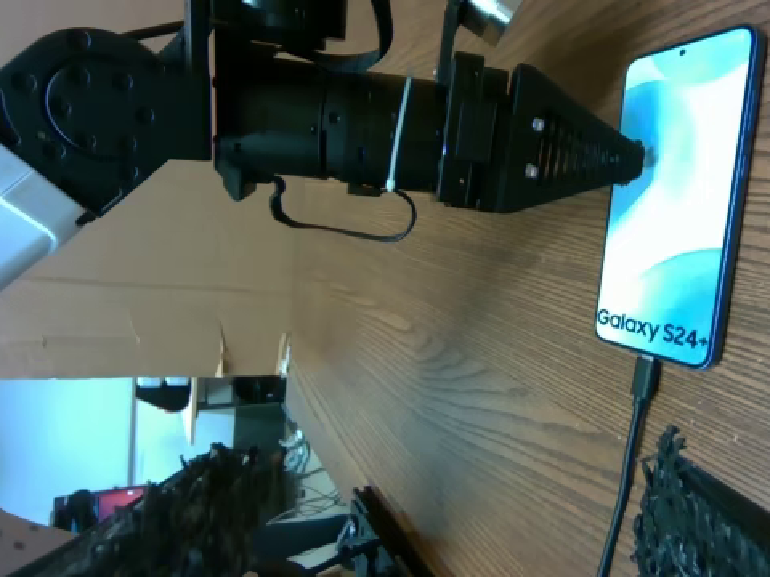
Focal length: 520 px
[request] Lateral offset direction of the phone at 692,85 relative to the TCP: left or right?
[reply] right
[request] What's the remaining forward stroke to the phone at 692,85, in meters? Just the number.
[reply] 0.199
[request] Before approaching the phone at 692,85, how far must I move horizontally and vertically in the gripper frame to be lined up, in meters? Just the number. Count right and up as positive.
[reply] [0.115, 0.055]
